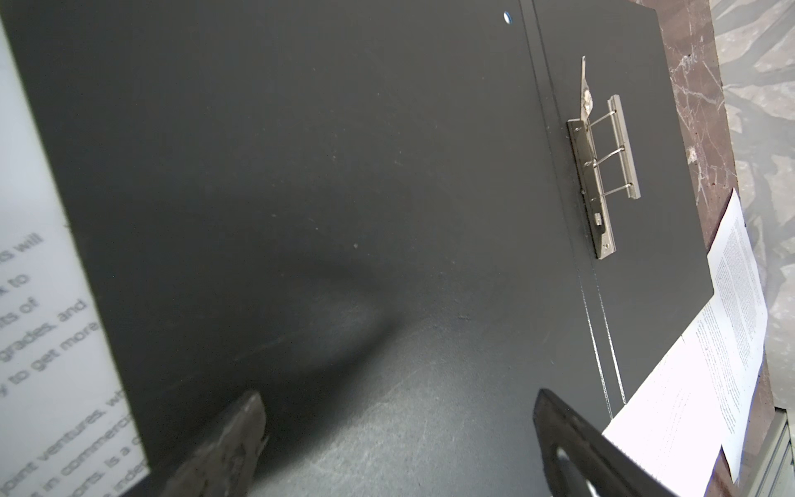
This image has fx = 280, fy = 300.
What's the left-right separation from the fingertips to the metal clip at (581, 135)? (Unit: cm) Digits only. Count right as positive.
13.9
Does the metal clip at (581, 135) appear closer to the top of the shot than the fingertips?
yes
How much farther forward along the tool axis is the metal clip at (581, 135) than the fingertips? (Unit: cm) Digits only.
15.5
